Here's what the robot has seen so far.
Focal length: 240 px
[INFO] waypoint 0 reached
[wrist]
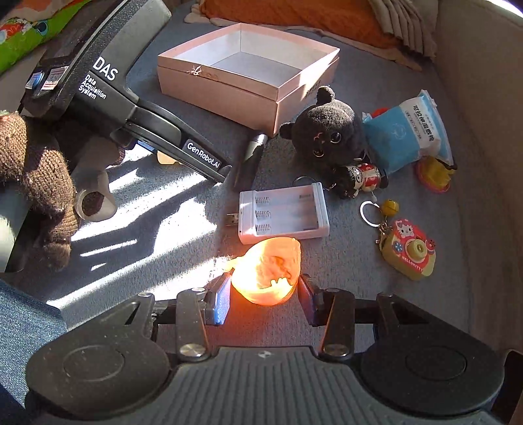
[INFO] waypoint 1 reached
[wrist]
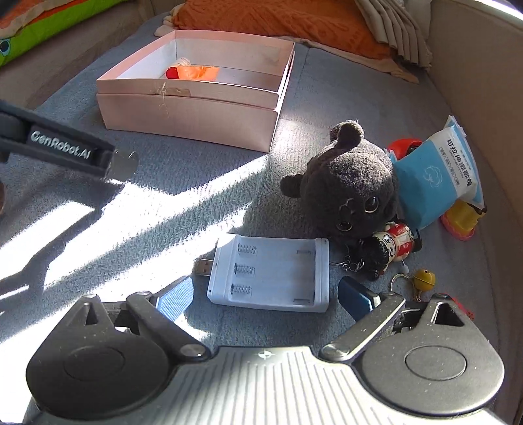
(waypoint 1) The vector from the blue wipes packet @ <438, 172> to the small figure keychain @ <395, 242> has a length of 3 inches.
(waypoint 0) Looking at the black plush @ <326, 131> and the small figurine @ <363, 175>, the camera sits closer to the black plush.
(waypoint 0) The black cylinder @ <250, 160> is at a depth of 10 inches.
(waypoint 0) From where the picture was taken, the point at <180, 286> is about 7 inches away.
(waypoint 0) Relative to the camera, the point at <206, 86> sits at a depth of 10 inches.
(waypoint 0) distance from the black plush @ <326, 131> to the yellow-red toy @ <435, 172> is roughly 7 inches
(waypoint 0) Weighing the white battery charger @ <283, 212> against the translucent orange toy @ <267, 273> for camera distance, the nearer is the translucent orange toy.
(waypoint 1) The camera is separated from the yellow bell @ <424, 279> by 6 inches.
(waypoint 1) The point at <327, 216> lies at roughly 6 inches from the camera.
